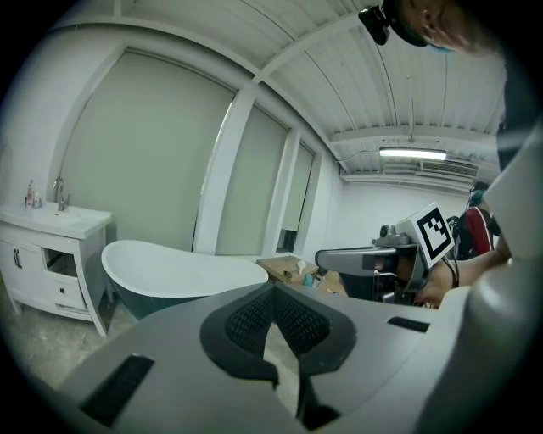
quick q: the point at (x=231, y=201) under 200 centimetres from the cam? Yes or no?
Answer: Yes.
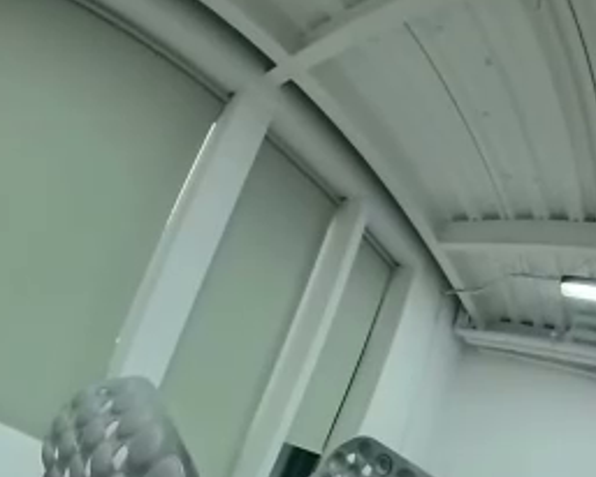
quick q: the point at (x=293, y=397) under 290 centimetres from the cam? Yes or no?
Answer: Yes.
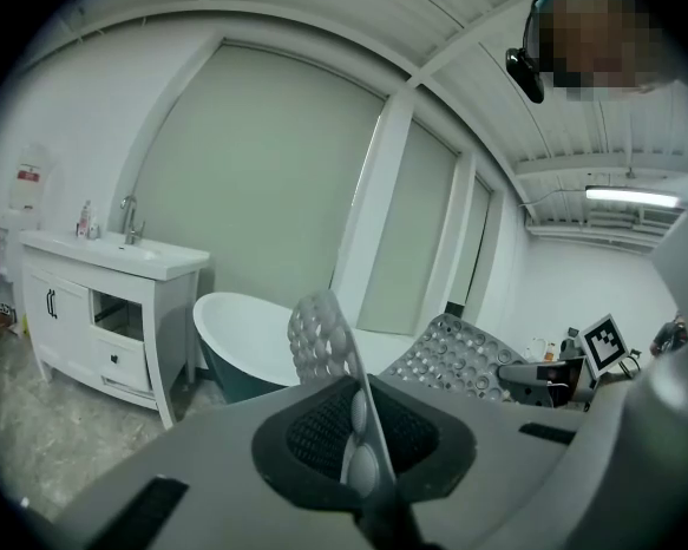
quick q: the point at (x=469, y=171) under 81 centimetres from the cam? Yes or no?
Answer: No.
